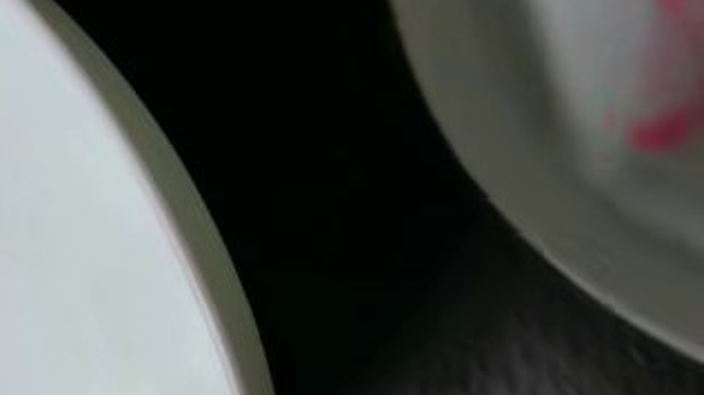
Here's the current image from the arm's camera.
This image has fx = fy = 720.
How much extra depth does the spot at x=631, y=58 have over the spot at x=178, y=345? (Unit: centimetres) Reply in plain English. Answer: Subtracting the depth of the spot at x=178, y=345 from that of the spot at x=631, y=58 gives 5.1 cm.
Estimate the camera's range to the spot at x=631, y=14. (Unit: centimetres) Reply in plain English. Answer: The depth of the spot at x=631, y=14 is 14.2 cm.
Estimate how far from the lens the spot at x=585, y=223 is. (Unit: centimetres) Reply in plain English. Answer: From the lens, the spot at x=585, y=223 is about 15.0 cm away.
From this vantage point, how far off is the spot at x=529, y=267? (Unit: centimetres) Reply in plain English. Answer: Measured from the camera, the spot at x=529, y=267 is 15.3 cm away.
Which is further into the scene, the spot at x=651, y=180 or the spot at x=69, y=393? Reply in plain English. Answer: Between the spot at x=651, y=180 and the spot at x=69, y=393, the one lying at greater depth is the spot at x=651, y=180.
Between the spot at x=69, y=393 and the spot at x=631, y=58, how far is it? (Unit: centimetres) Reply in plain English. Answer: The real-world distance between the spot at x=631, y=58 and the spot at x=69, y=393 is approximately 11.4 cm.
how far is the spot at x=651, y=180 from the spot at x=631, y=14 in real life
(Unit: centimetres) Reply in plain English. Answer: The distance from the spot at x=631, y=14 to the spot at x=651, y=180 is 3.0 cm.
